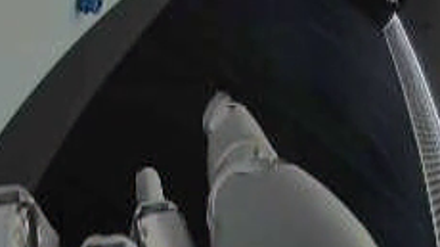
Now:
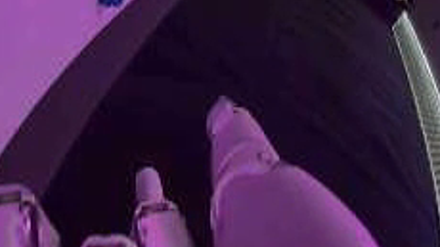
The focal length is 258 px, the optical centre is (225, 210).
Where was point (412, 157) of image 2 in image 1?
[404, 159]
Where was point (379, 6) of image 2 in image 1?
[370, 9]
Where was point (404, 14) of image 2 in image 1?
[395, 16]
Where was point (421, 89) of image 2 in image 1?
[413, 90]
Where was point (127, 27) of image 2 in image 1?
[109, 34]
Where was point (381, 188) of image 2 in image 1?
[374, 191]
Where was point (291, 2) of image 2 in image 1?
[282, 6]
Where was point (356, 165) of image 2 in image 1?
[348, 168]
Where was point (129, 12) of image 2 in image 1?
[110, 18]
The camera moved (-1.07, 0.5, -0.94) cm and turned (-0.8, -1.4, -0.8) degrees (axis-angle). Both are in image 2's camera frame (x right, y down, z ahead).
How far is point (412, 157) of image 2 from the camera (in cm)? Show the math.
In image 1: (404, 159)
Lens distortion: too large to triangulate
Estimated depth ~ 118.1 cm
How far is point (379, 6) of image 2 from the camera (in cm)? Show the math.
In image 1: (370, 9)
Lens distortion: too large to triangulate
Estimated depth ~ 195.5 cm
